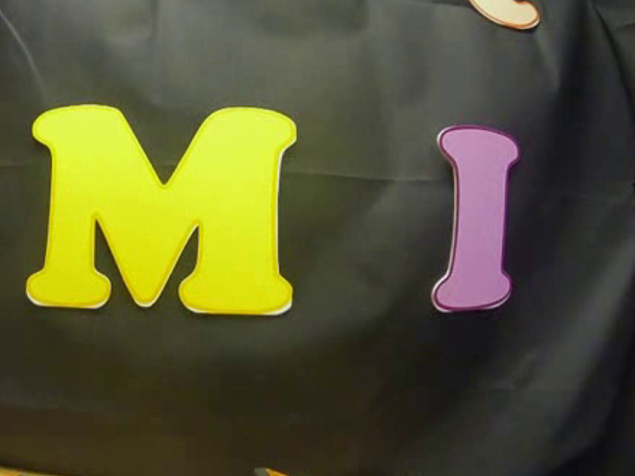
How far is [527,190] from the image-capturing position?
74.6cm

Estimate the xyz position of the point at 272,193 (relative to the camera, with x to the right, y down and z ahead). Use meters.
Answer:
(-0.059, -0.068, 0.630)

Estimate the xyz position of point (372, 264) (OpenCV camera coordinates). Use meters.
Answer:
(0.079, 0.040, 0.658)

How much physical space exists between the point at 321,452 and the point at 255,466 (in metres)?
0.108

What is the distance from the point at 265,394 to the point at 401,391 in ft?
0.707

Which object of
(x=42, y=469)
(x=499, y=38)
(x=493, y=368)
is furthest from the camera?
(x=499, y=38)

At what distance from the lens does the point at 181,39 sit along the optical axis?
0.652 meters

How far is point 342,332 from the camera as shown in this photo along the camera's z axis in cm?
64.0

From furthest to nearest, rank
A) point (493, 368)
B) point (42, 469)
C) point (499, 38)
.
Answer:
point (499, 38), point (493, 368), point (42, 469)

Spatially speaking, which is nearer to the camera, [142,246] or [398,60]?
[142,246]

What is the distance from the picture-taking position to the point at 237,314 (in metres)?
0.604

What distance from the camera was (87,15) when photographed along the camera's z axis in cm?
62.1

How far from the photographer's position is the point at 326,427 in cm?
66.3

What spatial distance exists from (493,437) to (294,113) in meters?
0.697

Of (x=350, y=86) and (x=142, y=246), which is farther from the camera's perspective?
(x=350, y=86)

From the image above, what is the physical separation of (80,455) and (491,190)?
80.0 centimetres

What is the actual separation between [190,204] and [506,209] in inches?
19.85

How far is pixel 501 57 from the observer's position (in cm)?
81.5

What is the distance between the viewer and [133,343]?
568 mm

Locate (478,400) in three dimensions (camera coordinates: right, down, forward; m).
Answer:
(0.294, 0.288, 0.718)

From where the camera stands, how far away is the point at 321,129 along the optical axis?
0.671 meters

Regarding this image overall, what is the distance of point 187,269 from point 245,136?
223mm

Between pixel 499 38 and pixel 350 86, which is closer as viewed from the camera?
pixel 350 86
